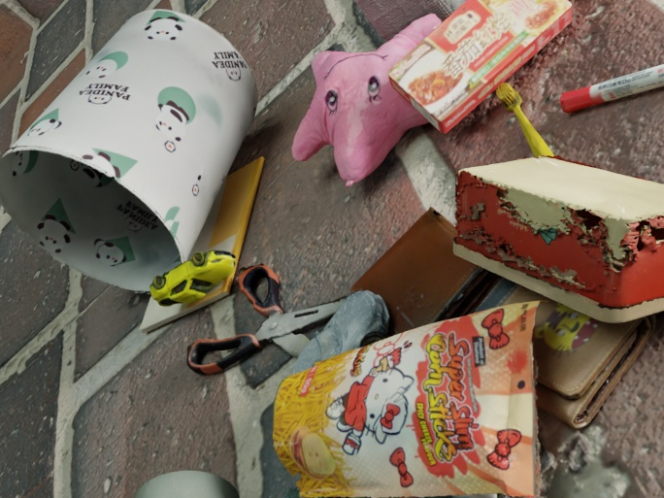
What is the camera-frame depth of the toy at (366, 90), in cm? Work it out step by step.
Edges: (292, 157), (440, 19)
Actual size across the line of sight: about 19.5 cm
Apparent size = sqrt((440 - 292)^2 + (157 - 19)^2) = 202 px
Focal length: about 890 px
Depth = focal length * actual size / apparent size = 890 * 19.5 / 202 = 85.9 cm
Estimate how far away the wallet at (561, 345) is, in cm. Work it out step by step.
Edges: (476, 308), (643, 350)
Actual size across the line of sight: about 11.3 cm
Apparent size = sqrt((643 - 476)^2 + (350 - 308)^2) = 172 px
Depth = focal length * actual size / apparent size = 890 * 11.3 / 172 = 58.5 cm
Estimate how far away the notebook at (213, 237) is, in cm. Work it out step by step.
Edges: (263, 157), (152, 331)
Actual size across the line of sight: about 23.9 cm
Apparent size = sqrt((263 - 152)^2 + (331 - 157)^2) = 206 px
Depth = focal length * actual size / apparent size = 890 * 23.9 / 206 = 103.3 cm
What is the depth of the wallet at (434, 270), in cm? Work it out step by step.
Edges: (353, 290), (433, 209)
Actual size across the line of sight: about 9.0 cm
Apparent size = sqrt((433 - 353)^2 + (290 - 209)^2) = 114 px
Depth = focal length * actual size / apparent size = 890 * 9.0 / 114 = 70.3 cm
